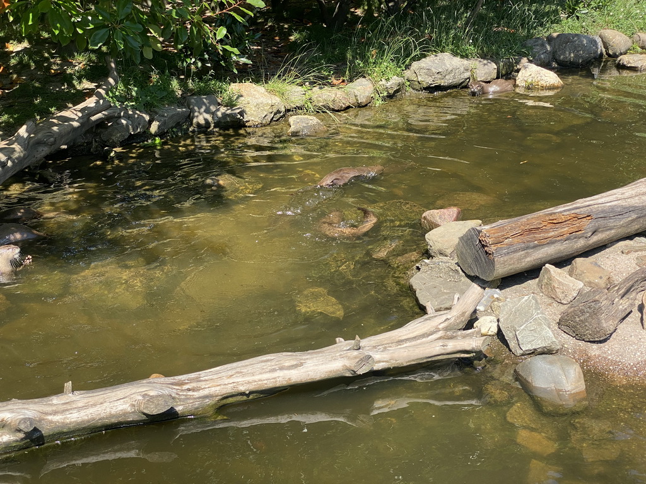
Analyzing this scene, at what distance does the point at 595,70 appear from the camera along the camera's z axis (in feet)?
40.3

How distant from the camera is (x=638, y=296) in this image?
447 centimetres

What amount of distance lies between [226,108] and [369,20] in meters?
5.13

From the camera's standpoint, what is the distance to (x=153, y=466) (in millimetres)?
3307

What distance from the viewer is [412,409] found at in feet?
12.0

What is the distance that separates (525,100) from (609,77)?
9.35ft

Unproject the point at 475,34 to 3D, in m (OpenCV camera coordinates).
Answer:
(3.27, -4.44, 11.90)

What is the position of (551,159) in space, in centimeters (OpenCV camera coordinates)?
(309, -112, 755)

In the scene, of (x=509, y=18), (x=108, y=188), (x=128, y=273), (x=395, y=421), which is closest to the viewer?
(x=395, y=421)

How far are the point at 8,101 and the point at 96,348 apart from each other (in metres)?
5.57

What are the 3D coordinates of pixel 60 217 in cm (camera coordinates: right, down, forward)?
(-297, -28, 630)

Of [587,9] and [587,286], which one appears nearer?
[587,286]

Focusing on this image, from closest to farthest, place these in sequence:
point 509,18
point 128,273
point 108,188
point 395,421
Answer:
point 395,421, point 128,273, point 108,188, point 509,18

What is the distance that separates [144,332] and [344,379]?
170cm

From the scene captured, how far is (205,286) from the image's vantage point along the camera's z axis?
5.09 metres

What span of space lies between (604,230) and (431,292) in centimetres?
160

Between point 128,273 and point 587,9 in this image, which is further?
point 587,9

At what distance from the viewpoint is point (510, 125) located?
353 inches

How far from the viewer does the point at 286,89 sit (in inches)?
378

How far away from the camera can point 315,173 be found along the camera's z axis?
747 centimetres

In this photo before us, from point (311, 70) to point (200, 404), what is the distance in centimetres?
799

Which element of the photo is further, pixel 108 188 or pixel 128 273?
pixel 108 188

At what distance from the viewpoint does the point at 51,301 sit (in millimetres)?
4844
